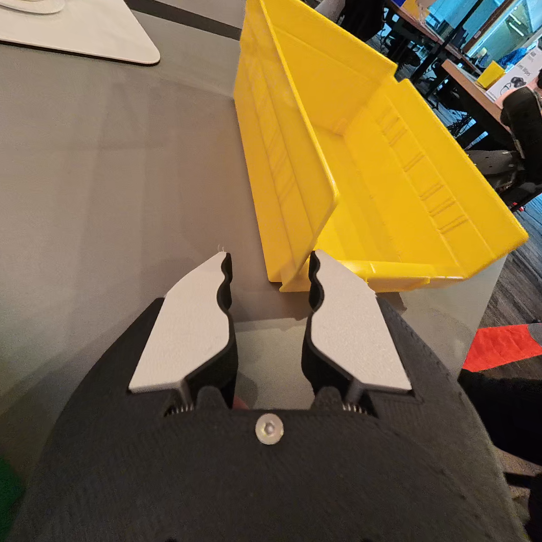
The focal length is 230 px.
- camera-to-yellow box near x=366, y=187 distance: 32.5cm
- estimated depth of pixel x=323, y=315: 8.3cm
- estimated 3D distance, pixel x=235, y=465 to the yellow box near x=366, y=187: 35.3cm
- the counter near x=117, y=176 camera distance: 17.5cm
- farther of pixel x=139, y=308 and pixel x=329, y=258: pixel x=139, y=308
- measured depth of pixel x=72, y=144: 17.1cm
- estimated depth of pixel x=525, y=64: 117.3cm
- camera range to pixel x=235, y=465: 4.4cm
